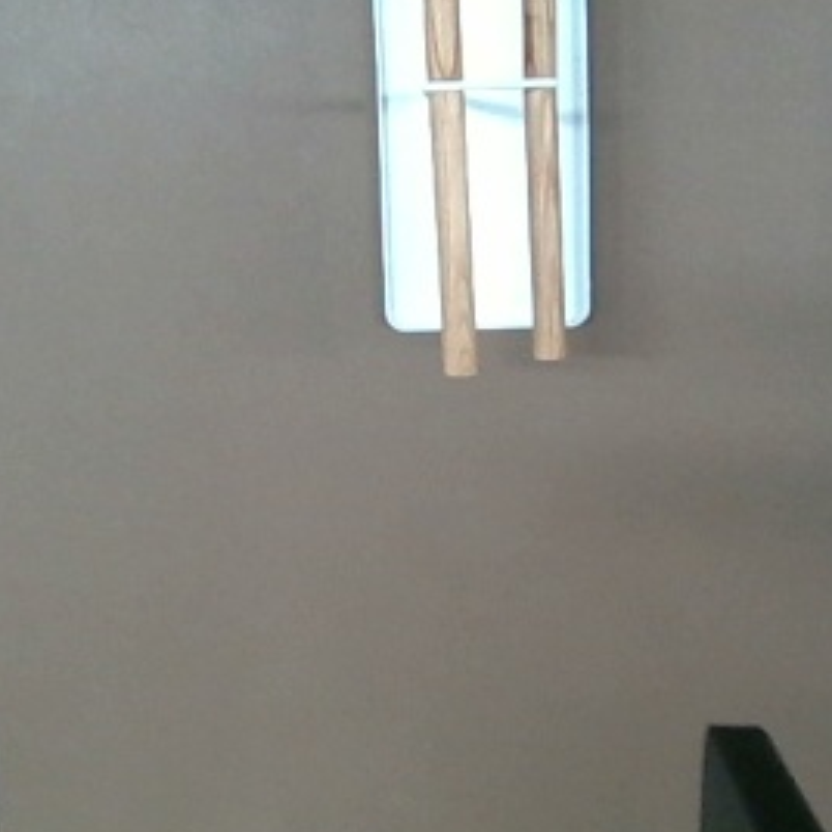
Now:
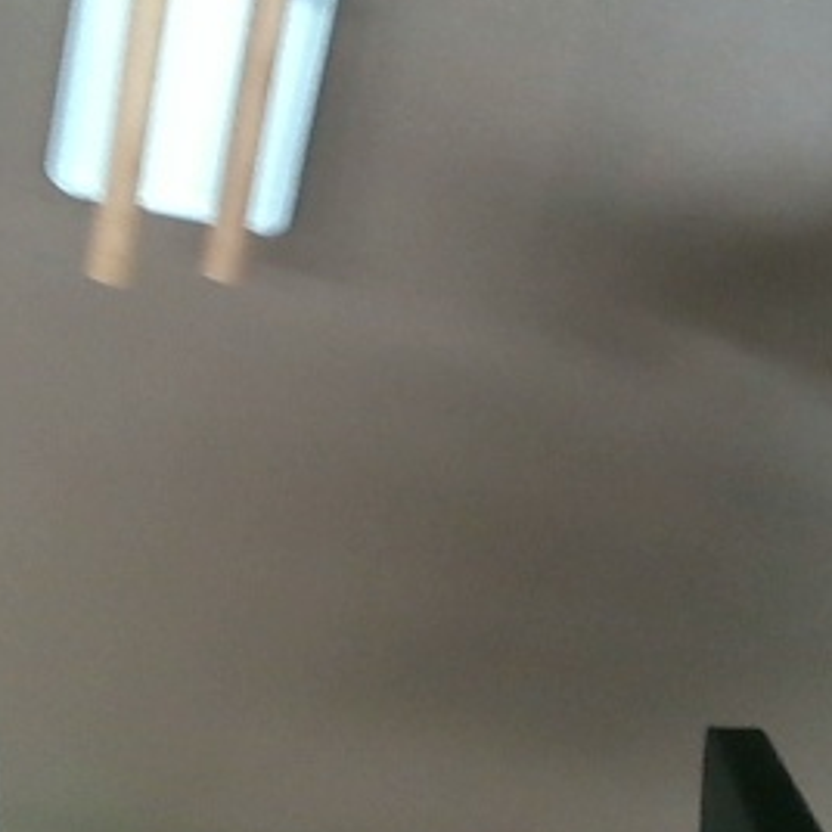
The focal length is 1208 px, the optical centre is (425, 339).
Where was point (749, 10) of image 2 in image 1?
out of view
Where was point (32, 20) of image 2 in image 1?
[348, 196]
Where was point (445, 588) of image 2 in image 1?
[814, 624]
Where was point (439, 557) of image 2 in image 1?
[801, 594]
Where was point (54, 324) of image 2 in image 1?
[413, 446]
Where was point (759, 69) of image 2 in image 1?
out of view
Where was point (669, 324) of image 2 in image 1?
out of view
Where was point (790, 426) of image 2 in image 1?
out of view
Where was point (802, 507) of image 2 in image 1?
out of view
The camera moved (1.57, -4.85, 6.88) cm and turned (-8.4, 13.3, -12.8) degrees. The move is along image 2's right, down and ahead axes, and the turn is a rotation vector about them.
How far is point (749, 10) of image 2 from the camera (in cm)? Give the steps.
Same point in image 1: out of view, so can't triangulate
Depth by eye ≈ 55.4 cm
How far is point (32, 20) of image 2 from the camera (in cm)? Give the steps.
Same point in image 1: (348, 196)
Lens distortion: small
Without the rotation = (348, 196) rotated by (8.4, -13.3, 12.8) degrees = (110, -45)
Parallax in x = 110 - 32 = 78 px
Pixels from centre = 110 - 425 = -315 px
Depth = (focal length · move right - pixels from centre · move ahead) / parallax = (1208 · 1.57 - (-315) · 6.88) / 78 = (1896.56 - (-2167.2)) / 78 = 4063.76 / 78 = 52.1 cm
